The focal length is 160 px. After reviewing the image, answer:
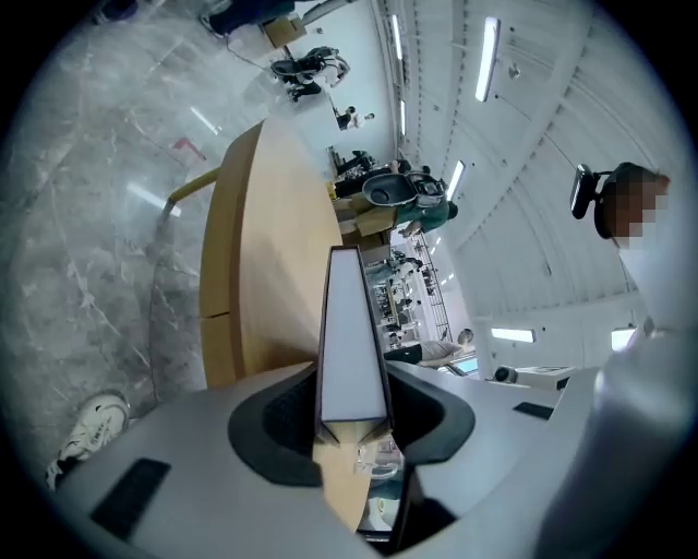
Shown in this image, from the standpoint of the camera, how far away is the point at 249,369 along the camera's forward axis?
4.99 inches

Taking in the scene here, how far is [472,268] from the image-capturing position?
3.411 m

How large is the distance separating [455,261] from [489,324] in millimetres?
1805

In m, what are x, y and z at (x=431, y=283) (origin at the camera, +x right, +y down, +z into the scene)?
(2.949, 0.108, 5.427)

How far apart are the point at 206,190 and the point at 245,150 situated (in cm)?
75.9

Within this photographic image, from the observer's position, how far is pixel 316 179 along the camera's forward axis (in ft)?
1.761

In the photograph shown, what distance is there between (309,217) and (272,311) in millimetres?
267

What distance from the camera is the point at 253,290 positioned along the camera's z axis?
0.522ft

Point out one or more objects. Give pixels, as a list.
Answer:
- white page block [351, 329]

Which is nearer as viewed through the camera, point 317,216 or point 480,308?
point 317,216

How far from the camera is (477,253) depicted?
3109 mm

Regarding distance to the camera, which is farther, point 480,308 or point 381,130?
point 381,130

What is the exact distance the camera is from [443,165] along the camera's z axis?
10.561 feet

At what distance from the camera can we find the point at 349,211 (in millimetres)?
1505

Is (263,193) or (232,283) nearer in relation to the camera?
(232,283)

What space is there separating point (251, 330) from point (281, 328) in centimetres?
4.7

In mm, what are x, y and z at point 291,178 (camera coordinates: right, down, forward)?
(-121, -221, 313)

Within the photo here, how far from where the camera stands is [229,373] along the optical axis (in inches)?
5.00
